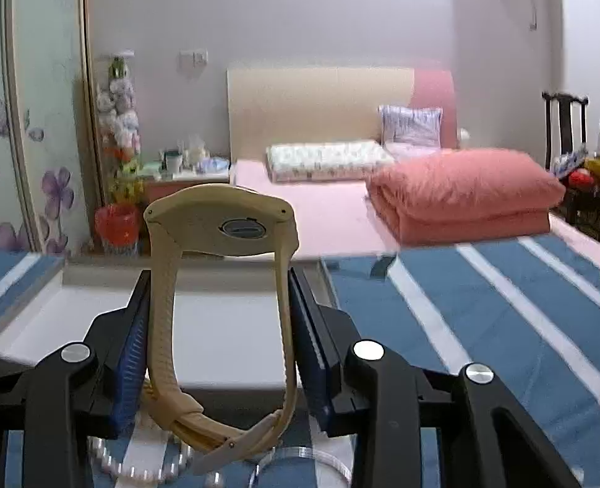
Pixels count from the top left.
How much extra depth does pixel [207, 49] have over pixel [130, 404]? Answer in a sentence.

Pixel [207, 49] is 1.90 m farther back.

How far is pixel [422, 4] from me, looking through this camera? Tell me briefly.

Looks like 2.02 m.

Let me check the distance from pixel [207, 49] to pixel [422, 4]. Tell me briefly.

Roughly 1.43 m.

Which has the lower depth value, pixel [346, 70] or pixel [28, 22]? Answer in a sentence.

Pixel [28, 22] is closer.

Let me know the depth of pixel [100, 349]. Tell me briefly.

Roughly 0.08 m from the viewpoint.

